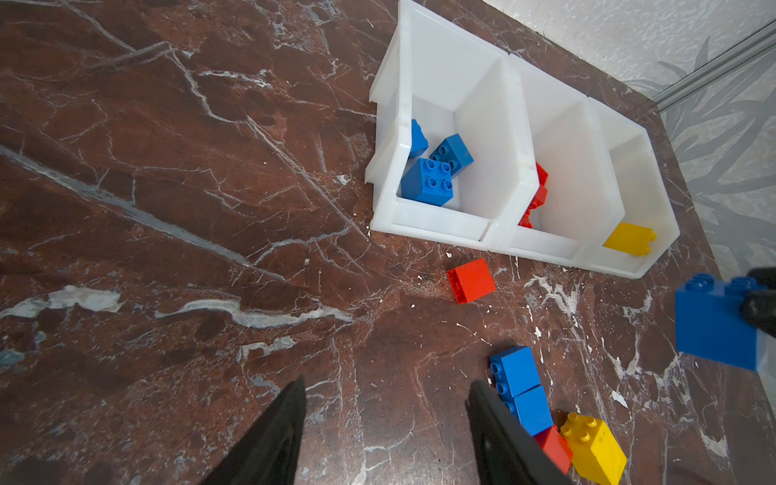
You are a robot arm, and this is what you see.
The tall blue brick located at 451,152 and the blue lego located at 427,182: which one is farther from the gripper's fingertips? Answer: The tall blue brick.
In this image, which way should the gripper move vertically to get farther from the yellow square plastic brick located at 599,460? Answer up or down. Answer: Up.
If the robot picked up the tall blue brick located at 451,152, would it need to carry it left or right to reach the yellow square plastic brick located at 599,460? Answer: Right.
